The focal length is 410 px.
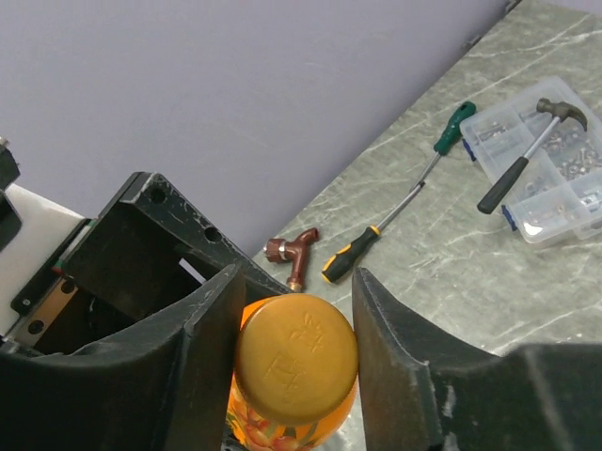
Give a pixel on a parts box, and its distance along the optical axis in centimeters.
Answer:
(565, 169), 45.5 centimeters

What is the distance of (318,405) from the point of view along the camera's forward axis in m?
0.119

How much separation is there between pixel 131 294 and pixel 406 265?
16.19 inches

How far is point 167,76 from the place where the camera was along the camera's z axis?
49.5 centimetres

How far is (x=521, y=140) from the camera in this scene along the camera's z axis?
0.496 meters

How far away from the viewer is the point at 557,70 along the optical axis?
1.845 feet

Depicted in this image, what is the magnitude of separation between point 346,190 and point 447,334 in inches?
22.98

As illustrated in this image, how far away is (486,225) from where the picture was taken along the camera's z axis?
0.514 metres

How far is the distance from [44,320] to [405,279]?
1.429 ft

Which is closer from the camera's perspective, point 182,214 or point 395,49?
point 182,214

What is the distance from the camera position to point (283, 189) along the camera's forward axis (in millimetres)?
672

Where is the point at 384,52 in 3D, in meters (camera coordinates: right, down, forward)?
(0.128, -0.267, 0.621)

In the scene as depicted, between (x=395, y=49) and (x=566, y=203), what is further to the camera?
(x=395, y=49)

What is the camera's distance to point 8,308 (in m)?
0.174

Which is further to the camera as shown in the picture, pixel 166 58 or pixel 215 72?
pixel 215 72

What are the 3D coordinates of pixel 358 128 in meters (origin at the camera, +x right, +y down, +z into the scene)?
(0.097, -0.162, 0.677)

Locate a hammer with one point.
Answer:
(523, 160)

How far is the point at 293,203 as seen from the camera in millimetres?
698

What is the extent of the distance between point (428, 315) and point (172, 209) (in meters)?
0.391
